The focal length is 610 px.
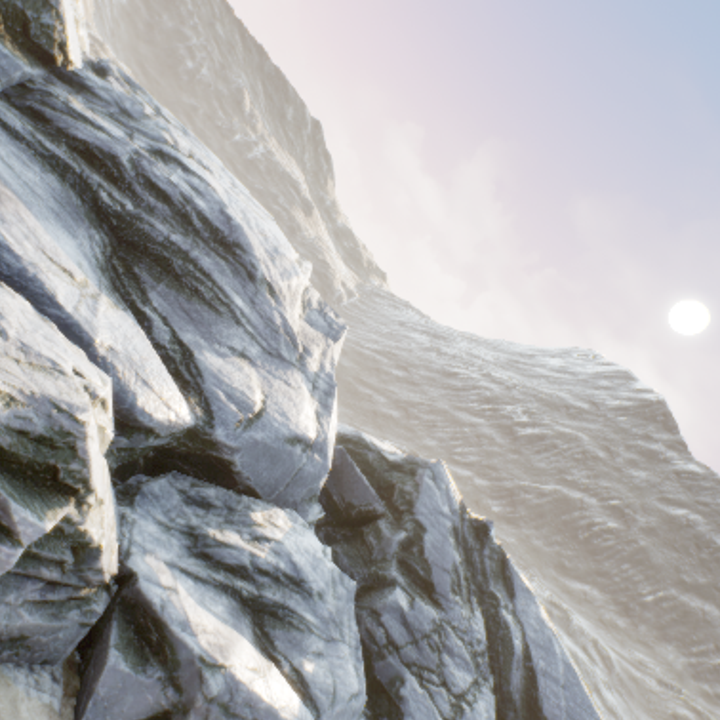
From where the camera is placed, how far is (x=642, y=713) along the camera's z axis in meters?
58.4

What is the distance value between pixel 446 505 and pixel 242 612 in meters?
10.5

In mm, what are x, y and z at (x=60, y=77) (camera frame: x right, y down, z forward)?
(-9032, -8502, 17352)

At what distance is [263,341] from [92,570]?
8976 millimetres

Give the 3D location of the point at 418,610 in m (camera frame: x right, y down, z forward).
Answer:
(1.59, 7.12, 17.96)

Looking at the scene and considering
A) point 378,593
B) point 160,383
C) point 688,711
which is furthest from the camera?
point 688,711

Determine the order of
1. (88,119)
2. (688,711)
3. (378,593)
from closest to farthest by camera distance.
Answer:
(88,119) → (378,593) → (688,711)

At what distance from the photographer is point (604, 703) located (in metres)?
50.1

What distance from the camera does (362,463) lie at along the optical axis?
78.3ft

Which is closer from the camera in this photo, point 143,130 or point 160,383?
point 160,383

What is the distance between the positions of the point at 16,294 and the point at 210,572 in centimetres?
658

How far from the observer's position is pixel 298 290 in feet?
67.7

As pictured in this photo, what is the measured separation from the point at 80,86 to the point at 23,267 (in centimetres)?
1000

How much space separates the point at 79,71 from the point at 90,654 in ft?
53.5

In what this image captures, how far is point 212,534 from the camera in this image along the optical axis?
13123mm

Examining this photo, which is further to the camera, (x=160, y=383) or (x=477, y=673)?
(x=477, y=673)

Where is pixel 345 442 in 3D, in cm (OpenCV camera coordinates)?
(-69, 336, 2541)

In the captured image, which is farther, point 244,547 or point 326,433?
point 326,433

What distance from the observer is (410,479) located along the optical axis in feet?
72.8

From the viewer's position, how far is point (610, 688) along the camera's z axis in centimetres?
5539

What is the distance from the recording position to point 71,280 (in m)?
11.8

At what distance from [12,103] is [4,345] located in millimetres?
9992

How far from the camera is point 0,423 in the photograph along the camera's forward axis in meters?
7.18
